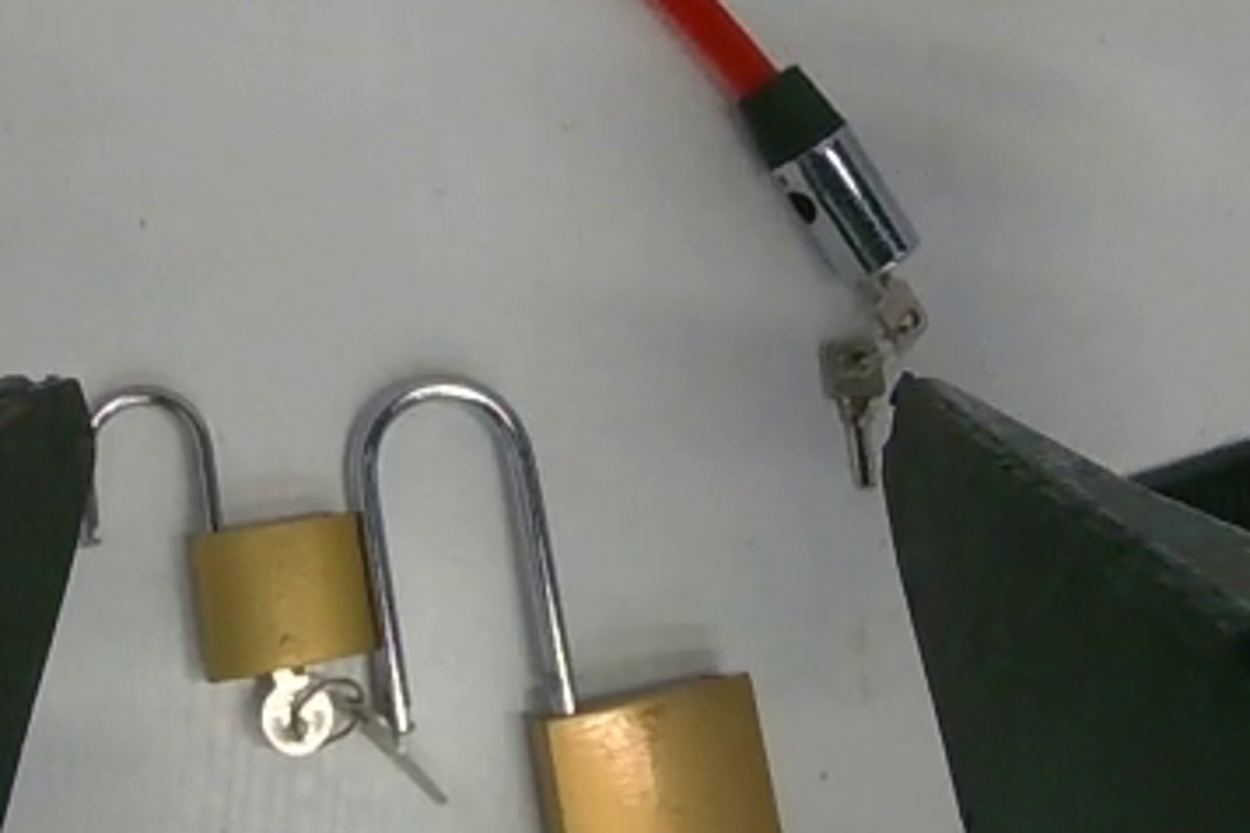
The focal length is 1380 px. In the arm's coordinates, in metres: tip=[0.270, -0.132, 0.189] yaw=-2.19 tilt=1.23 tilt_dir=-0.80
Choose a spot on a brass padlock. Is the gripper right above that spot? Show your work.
Brass padlock: pixel (660, 799)
Spot straight below the gripper: (145, 542)
Offset right in the picture ≈ 0.117 m
Offset up in the picture ≈ -0.053 m
Picture right, in the arm's axes = (cos(yaw), sin(yaw)) = (cos(-2.19), sin(-2.19)) = (-0.580, -0.814)
Picture up, in the arm's axes = (-sin(yaw), cos(yaw)) = (0.814, -0.580)
Move = offset right × picture right + offset up × picture up = 0.117 × (-0.580, -0.814) + (-0.053) × (0.814, -0.580) = (-0.111, -0.064) m
New position = tip + move = (0.270, -0.132) + (-0.111, -0.064) = (0.159, -0.196) m
Distance to move = √((-0.111)² + (-0.064)²) = 0.128 m
Lined up (within 0.02 m)? 0.128 ≥ 0.02, so no
